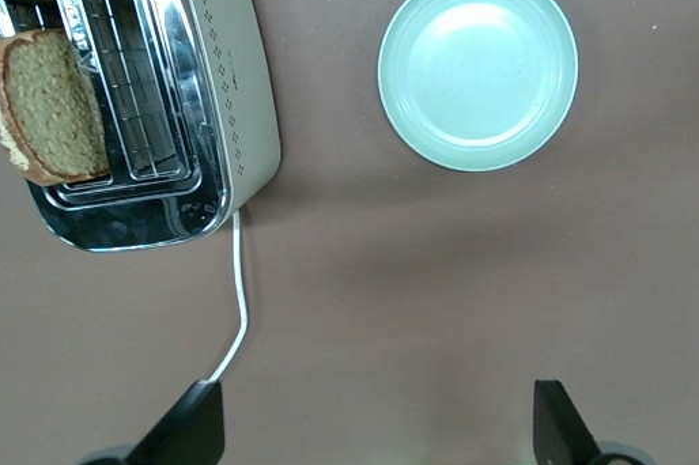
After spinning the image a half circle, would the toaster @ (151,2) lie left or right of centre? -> right
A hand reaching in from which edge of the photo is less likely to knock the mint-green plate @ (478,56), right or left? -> left
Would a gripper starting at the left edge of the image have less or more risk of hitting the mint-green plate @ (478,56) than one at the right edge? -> less
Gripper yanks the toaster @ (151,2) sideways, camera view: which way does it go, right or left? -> right
